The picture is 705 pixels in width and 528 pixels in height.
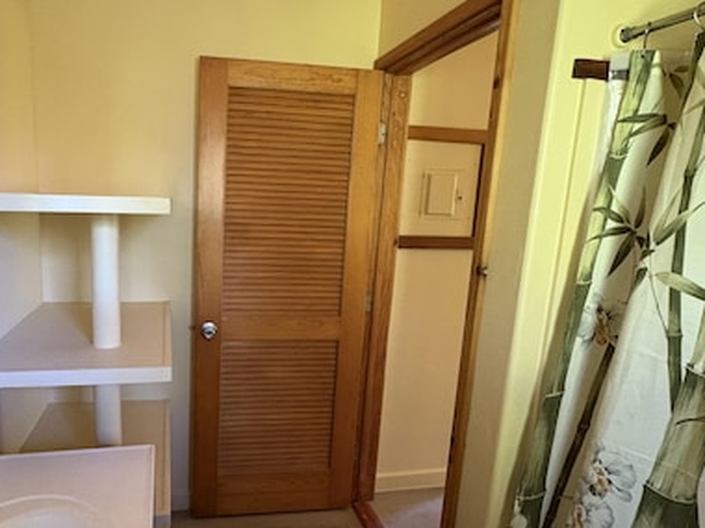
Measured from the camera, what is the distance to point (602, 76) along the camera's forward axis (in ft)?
4.01

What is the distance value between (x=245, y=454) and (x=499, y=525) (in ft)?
3.68

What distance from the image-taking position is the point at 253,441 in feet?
6.73

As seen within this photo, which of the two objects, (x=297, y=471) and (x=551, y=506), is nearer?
(x=551, y=506)

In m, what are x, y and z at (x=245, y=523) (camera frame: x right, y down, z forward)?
(-0.51, 1.21, 2.05)

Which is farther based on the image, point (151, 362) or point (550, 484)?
point (550, 484)

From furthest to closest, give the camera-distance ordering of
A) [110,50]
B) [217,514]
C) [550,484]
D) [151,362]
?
[217,514], [110,50], [550,484], [151,362]

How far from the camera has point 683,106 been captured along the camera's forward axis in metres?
1.16

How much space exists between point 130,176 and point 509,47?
1.42m

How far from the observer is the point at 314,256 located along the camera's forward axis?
204 centimetres

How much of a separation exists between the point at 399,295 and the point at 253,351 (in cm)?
76

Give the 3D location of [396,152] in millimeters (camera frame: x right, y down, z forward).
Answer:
(157, -483, 2128)

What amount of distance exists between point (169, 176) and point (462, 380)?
1377 mm

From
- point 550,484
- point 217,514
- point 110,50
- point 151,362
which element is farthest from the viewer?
point 217,514

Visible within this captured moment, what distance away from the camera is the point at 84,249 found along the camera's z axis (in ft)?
5.78

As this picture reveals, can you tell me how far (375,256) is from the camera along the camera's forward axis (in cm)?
215

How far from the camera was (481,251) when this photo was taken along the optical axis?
4.66 feet

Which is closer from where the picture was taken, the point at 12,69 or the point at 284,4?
the point at 12,69

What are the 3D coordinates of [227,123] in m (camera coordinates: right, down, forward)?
(-0.53, -0.57, 1.83)

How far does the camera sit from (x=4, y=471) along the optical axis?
0.97m

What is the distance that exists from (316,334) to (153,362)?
3.33 ft

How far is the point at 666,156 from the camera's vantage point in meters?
1.20

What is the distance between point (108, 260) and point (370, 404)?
1.50 metres
